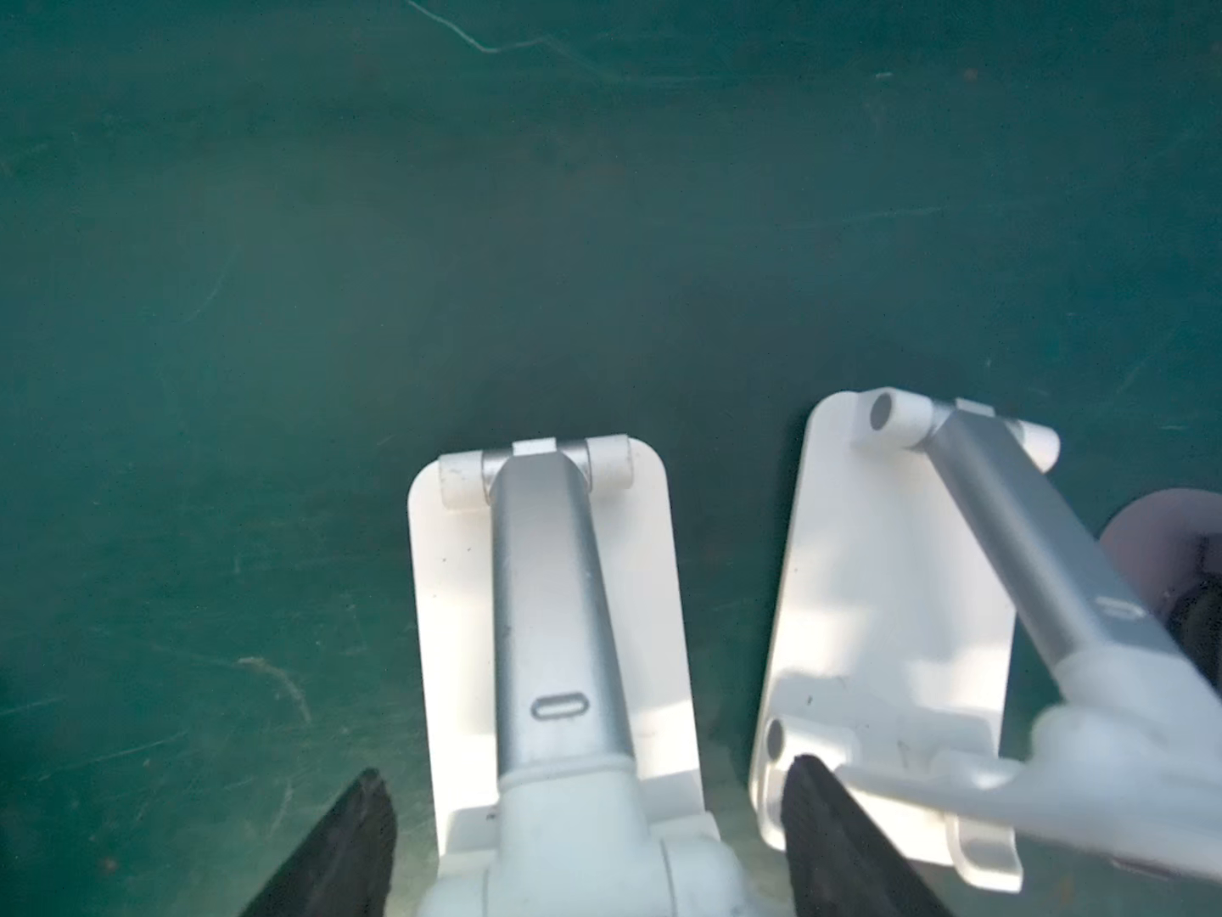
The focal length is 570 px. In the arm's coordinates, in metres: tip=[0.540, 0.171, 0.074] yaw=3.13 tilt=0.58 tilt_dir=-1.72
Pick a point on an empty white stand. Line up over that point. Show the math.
Empty white stand: pixel (548, 617)
Where the gripper would land: (572, 816)
Offset right in the picture ~ -0.004 m
Offset up in the picture ~ 0.031 m
Picture right, in the arm's axes = (cos(yaw), sin(yaw)) = (cos(3.13), sin(3.13)) = (-1.000, 0.012)
Picture up, in the arm's axes = (-sin(yaw), cos(yaw)) = (-0.012, -1.000)
Move = offset right * picture right + offset up * picture up = -0.004 * (-1.000, 0.012) + 0.031 * (-0.012, -1.000) = (0.004, -0.031) m
New position = tip + move = (0.540, 0.171) + (0.004, -0.031) = (0.544, 0.140) m
Distance to move = sqrt(0.004**2 + (-0.031)**2) = 0.031 m
Lined up already (within 0.02 m)? 0.031 >= 0.02, so no
